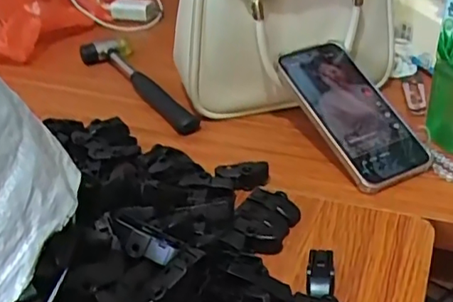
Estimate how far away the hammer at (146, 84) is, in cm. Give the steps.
Edges: (85, 43), (199, 128)
Real size across the line of sight ~ 16.4 cm
Size in pixels = sqrt((199 - 85)**2 + (128 - 43)**2) = 142 px
Focal length ~ 560 px
Distance from the camera = focal length * real size / size in pixels = 560 * 16.4 / 142 = 64.7 cm
